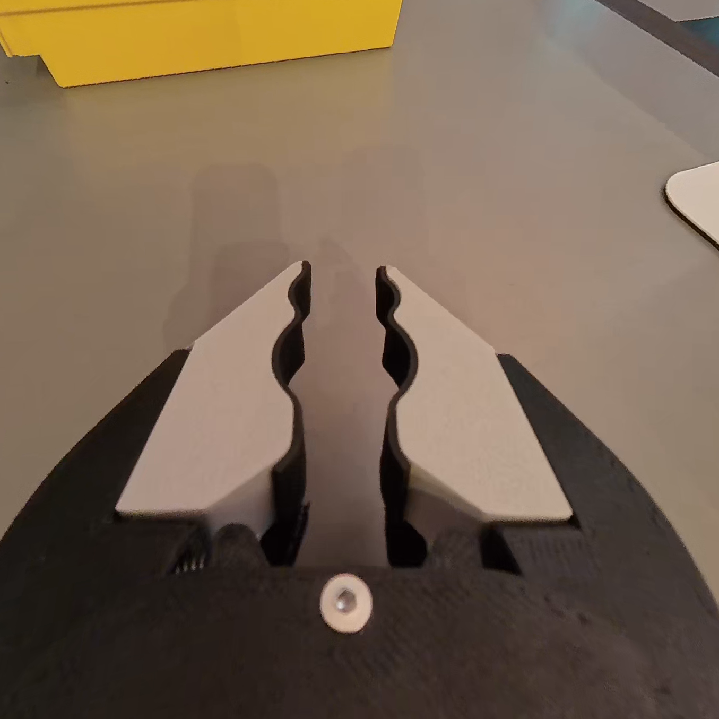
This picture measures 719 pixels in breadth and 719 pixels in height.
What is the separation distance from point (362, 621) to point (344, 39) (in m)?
0.399

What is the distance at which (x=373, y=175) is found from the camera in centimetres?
26.0

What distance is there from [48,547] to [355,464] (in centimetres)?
12.3

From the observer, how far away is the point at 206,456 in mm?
72

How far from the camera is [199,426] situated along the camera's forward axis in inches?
3.02

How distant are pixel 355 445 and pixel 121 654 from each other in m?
0.132

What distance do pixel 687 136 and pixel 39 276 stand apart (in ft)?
1.417

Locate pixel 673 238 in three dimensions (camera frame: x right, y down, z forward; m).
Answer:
(0.183, -0.073, 0.252)

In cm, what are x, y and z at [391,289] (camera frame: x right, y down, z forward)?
(0.8, -2.0, 11.8)

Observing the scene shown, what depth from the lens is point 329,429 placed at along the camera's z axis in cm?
18.1

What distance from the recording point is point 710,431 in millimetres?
195

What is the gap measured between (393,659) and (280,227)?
21.8cm

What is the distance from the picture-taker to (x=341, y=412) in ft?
0.605

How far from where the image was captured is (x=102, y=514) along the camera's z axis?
64 mm

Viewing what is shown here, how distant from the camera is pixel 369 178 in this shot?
258 mm

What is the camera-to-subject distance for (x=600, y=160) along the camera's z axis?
0.285 m

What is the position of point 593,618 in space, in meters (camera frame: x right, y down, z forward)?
(0.026, 0.029, 0.054)
